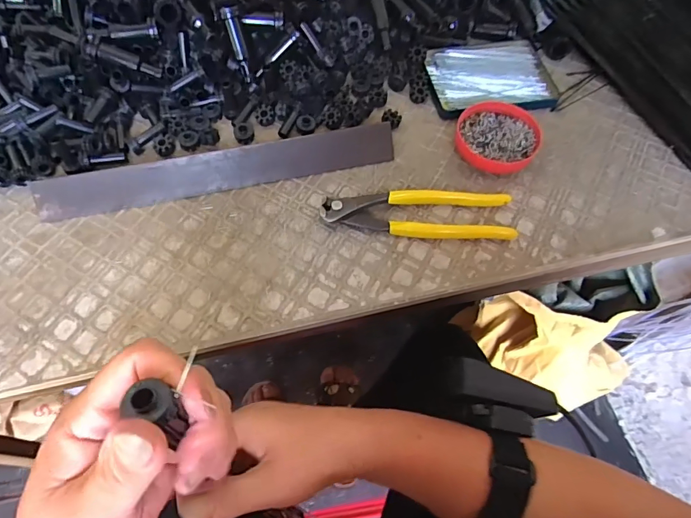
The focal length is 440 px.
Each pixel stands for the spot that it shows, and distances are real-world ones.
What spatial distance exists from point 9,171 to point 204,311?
227 mm

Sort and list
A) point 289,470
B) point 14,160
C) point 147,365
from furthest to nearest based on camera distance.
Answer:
point 14,160
point 289,470
point 147,365

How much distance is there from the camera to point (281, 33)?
0.446m

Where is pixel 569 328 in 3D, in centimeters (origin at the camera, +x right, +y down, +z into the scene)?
(34.6, 10.7, 69.7)

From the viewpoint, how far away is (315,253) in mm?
376

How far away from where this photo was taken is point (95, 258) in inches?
14.40

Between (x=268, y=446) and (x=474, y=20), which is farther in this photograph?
(x=474, y=20)

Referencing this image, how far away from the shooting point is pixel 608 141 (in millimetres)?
459

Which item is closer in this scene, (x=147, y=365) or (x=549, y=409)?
(x=147, y=365)

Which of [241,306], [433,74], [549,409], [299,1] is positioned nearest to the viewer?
[549,409]

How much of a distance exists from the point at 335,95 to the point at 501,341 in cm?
61.3

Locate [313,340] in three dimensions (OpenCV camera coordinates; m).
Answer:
(-0.082, 0.206, 1.125)

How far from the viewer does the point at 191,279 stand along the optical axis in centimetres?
35.9

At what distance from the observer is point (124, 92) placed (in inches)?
17.40

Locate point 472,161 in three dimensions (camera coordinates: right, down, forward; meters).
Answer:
(0.120, -0.092, 0.426)

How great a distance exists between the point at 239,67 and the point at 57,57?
17.7 centimetres

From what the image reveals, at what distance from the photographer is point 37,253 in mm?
367

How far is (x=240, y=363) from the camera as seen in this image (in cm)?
110.6

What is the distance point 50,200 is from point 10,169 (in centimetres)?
5.5

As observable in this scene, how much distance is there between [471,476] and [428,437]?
1.34 inches

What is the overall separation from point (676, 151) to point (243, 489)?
50.5 centimetres

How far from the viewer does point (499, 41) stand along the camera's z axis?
521 millimetres

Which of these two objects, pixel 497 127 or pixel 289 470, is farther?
pixel 497 127
